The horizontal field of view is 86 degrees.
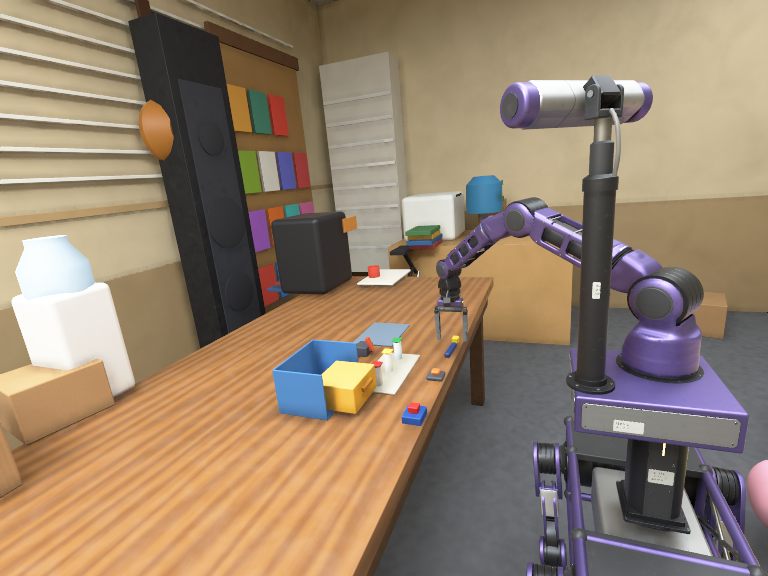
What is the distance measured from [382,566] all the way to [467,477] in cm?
56.3

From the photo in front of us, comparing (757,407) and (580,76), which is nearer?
(757,407)

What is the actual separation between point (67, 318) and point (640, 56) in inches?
158.72

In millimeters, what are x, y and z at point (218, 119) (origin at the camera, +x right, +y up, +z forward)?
(-1007, 1025, 2492)

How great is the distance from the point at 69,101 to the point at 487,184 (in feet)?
8.466

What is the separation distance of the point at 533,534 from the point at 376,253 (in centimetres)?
300.3

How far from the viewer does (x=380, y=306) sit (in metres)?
1.954

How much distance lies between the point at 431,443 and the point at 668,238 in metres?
2.827

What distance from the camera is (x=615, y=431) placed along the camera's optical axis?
783mm

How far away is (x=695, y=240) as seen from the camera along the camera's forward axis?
11.158ft

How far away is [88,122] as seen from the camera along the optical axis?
78.49 inches

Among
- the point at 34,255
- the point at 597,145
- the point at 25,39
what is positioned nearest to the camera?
the point at 597,145

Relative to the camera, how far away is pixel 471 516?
1.647 meters

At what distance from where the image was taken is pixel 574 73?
3395 mm

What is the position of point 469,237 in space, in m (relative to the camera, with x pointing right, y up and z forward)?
(0.250, 0.148, 1.200)

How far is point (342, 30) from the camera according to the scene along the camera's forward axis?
3.966 meters

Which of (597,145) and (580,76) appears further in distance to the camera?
(580,76)

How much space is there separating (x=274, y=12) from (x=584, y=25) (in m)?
2.520

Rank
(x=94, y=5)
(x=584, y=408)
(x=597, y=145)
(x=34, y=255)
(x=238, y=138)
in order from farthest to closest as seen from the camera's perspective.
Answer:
1. (x=238, y=138)
2. (x=94, y=5)
3. (x=34, y=255)
4. (x=584, y=408)
5. (x=597, y=145)

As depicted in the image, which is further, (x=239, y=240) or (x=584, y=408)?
(x=239, y=240)

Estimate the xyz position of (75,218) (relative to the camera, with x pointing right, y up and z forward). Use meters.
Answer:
(-1.494, 0.336, 1.983)

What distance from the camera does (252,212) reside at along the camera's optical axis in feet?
9.949

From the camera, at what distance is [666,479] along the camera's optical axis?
84.2 cm
